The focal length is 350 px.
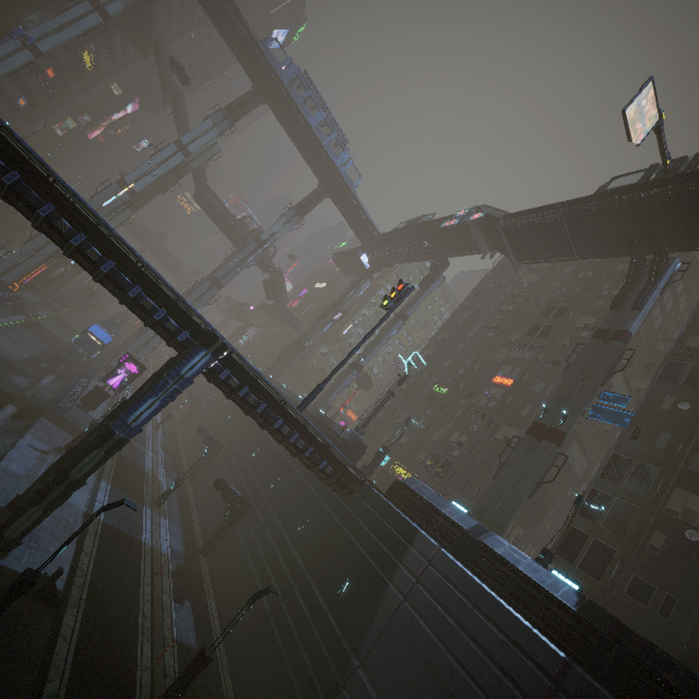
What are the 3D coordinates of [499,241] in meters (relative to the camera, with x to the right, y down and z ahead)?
(15.90, -11.39, 37.00)

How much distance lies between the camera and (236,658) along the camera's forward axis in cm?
1895

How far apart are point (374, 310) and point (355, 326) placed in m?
5.56

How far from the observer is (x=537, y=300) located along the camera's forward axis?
42.8m

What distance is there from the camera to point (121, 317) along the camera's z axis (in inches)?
2395

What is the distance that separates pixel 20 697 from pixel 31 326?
44860 millimetres

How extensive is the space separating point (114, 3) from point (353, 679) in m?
67.0

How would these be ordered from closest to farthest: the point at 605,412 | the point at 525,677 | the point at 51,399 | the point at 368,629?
the point at 525,677 < the point at 368,629 < the point at 605,412 < the point at 51,399

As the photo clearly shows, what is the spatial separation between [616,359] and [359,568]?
68.9 feet

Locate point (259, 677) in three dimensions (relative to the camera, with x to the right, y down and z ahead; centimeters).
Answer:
(-449, 1635, 1741)

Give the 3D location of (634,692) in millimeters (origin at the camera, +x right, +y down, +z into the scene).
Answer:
(8707, 10511, 10695)

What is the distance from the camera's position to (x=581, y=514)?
22.8 metres

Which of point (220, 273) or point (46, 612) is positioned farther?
point (220, 273)

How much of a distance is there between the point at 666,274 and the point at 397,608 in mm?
28977

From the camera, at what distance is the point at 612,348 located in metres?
23.8

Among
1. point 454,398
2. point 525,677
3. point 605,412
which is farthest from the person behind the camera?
point 454,398

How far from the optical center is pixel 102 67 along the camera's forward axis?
61.0 m

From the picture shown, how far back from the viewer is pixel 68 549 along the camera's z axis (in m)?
16.8

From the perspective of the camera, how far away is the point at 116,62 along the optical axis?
62.7m

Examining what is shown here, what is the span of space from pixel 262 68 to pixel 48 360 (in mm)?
43673

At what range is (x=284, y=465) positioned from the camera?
2894cm

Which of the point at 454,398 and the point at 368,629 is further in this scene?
the point at 454,398

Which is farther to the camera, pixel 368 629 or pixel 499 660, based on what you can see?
pixel 368 629
